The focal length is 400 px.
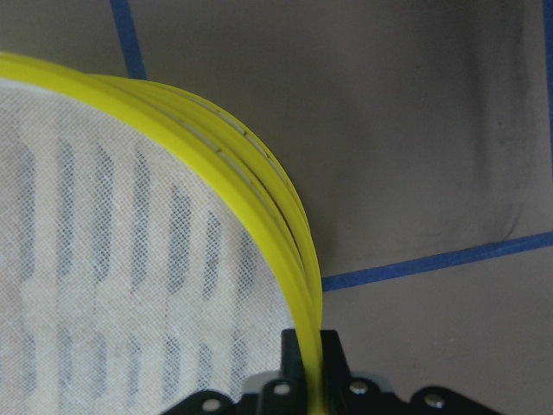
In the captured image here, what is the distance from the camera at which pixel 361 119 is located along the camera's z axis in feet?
0.777

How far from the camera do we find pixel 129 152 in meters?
0.142

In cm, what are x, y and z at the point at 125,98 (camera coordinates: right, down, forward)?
(-4.5, -3.1, 11.4)

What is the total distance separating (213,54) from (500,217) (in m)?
0.202

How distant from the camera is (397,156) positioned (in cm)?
24.2

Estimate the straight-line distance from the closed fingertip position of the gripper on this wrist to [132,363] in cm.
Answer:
7.1

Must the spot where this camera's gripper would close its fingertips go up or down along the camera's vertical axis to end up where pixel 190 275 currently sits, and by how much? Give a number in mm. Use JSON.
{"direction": "up", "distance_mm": 33}

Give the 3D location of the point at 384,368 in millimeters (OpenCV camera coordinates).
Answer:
(71, 112, 273)

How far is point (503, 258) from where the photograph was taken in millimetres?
259

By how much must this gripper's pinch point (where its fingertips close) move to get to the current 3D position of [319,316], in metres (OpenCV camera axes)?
(0.010, 0.003, 0.066)

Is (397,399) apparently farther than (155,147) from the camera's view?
No

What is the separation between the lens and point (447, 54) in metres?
0.231

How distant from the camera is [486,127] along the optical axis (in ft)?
0.791

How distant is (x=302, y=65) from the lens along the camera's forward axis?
22.9 cm

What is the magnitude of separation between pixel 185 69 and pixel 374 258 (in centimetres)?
16.2

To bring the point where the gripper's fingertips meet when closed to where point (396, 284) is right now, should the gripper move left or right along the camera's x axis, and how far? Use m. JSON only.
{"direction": "right", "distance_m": 0.064}

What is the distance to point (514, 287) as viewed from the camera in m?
0.264

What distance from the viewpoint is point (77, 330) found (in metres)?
0.160

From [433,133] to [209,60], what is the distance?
0.138 metres

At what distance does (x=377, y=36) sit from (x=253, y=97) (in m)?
0.078

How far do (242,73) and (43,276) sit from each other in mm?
145

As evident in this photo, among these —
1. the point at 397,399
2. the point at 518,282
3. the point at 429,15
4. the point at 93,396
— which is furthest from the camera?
the point at 518,282

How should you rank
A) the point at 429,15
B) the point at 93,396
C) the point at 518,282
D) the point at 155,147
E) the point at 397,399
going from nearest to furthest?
the point at 397,399
the point at 155,147
the point at 93,396
the point at 429,15
the point at 518,282

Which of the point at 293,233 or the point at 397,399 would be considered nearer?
the point at 397,399

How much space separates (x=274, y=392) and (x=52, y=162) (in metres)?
0.110

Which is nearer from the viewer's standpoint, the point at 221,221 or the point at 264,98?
the point at 221,221

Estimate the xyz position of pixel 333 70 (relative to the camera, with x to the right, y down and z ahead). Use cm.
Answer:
(3.0, -7.7, 23.0)
